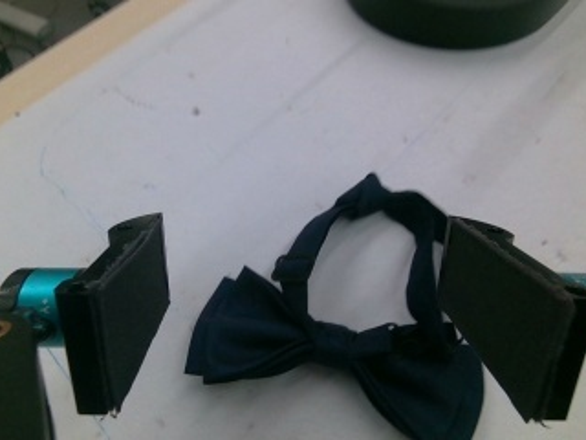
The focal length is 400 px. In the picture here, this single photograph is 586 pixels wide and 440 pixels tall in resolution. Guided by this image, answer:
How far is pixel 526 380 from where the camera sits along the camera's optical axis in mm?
76

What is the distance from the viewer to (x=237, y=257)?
202 mm

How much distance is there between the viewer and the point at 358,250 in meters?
0.20

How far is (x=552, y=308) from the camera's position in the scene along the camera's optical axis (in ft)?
0.23

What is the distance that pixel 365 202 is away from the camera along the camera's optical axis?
20.5 centimetres

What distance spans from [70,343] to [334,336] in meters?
0.11

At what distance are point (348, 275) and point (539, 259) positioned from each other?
0.09m

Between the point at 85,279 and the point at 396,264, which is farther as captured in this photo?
the point at 396,264

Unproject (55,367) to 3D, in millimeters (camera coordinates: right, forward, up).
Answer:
(-111, 177, -69)

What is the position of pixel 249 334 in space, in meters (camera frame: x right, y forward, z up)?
(-0.018, 0.165, -0.048)

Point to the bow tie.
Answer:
(334, 345)

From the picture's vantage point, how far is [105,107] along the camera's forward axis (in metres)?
0.25

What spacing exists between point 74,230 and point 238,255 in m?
0.10

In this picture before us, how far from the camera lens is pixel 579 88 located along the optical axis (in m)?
0.25

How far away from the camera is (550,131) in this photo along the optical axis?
233 mm

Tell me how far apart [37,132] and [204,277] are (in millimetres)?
155

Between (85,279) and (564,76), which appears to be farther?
(564,76)

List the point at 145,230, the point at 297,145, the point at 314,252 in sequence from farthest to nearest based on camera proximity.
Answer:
the point at 297,145 → the point at 314,252 → the point at 145,230
